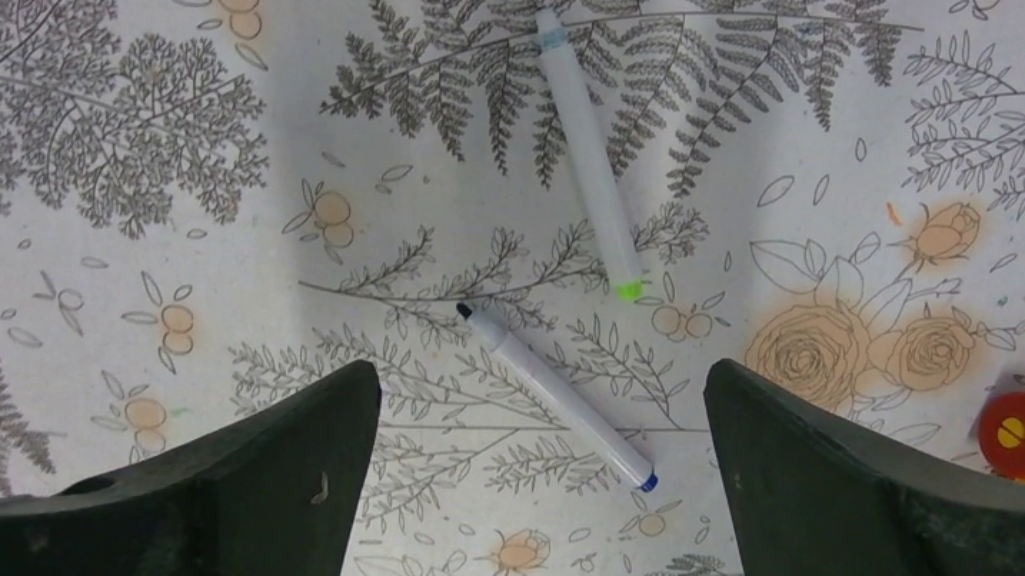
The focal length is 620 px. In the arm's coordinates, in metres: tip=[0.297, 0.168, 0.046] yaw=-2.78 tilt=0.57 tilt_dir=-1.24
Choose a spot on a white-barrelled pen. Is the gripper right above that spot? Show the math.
White-barrelled pen: at (502, 345)
Going straight down, the gripper lands at: (540, 316)
Gap right in the picture ≈ -0.011 m
Gap up in the picture ≈ -0.007 m
Picture right, in the arm's axes = (cos(yaw), sin(yaw)) = (cos(-2.78), sin(-2.78)) = (-0.935, -0.354)
Picture up, in the arm's axes = (-sin(yaw), cos(yaw)) = (0.354, -0.935)
Move = gap right × picture right + gap up × picture up = -0.011 × (-0.935, -0.354) + (-0.007) × (0.354, -0.935) = (0.008, 0.010) m
Target = tip + move = (0.297, 0.168) + (0.008, 0.010) = (0.305, 0.178) m
Length of the move = √(0.008² + 0.010²) = 0.013 m
Lined up (within 0.02 m)? 0.013 < 0.02, so yes
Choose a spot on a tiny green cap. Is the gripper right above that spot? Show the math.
Tiny green cap: at (629, 290)
Going straight down, the gripper lands at: (540, 316)
Gap right in the picture ≈ 0.026 m
Gap up in the picture ≈ 0.009 m
Picture right, in the arm's axes = (cos(yaw), sin(yaw)) = (cos(-2.78), sin(-2.78)) = (-0.935, -0.354)
Picture up, in the arm's axes = (-sin(yaw), cos(yaw)) = (0.354, -0.935)
Move = gap right × picture right + gap up × picture up = 0.026 × (-0.935, -0.354) + 0.009 × (0.354, -0.935) = (-0.021, -0.018) m
Target = tip + move = (0.297, 0.168) + (-0.021, -0.018) = (0.276, 0.150) m
Length of the move = √((-0.021)² + (-0.018)²) = 0.028 m
Lined up (within 0.02 m)? 0.028 ≥ 0.02, so no
